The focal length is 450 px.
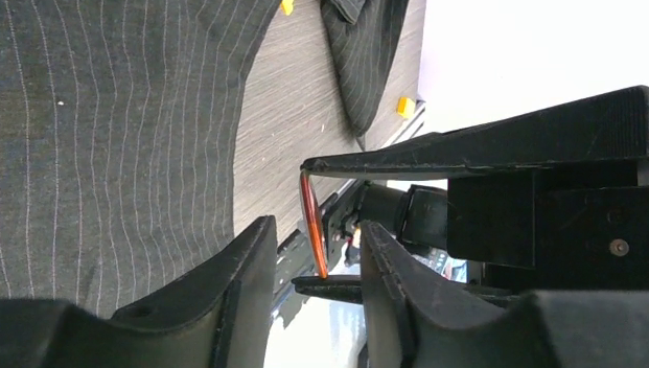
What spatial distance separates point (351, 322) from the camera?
754 millimetres

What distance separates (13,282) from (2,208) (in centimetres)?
3.7

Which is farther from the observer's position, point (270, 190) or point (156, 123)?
point (270, 190)

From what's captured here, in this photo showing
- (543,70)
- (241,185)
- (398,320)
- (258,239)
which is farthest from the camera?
(543,70)

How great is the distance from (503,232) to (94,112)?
201 mm

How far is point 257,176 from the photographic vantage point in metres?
0.400

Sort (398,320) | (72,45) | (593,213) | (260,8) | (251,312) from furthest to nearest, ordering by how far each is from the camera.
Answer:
(260,8)
(72,45)
(593,213)
(251,312)
(398,320)

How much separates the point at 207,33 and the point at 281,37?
106 millimetres

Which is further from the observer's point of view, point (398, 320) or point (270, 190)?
point (270, 190)

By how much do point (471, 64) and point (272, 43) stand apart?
0.510 metres

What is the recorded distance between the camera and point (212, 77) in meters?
0.304

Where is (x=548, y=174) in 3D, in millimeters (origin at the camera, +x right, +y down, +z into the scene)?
(88, -4, 178)

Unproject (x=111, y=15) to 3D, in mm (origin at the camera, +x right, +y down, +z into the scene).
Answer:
(-108, -86, 224)

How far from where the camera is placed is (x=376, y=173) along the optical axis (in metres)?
0.174

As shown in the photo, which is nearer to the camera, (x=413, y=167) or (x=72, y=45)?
(x=413, y=167)

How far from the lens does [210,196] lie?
0.341 m

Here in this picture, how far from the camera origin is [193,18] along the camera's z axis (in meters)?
0.269

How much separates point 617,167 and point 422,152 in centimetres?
6.7

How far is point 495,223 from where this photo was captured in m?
0.193

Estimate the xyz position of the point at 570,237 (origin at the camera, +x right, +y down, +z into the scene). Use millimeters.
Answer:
(89, 19, 165)

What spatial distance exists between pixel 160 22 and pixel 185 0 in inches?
0.87

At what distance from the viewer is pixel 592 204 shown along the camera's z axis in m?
0.158

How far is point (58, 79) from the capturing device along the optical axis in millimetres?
203
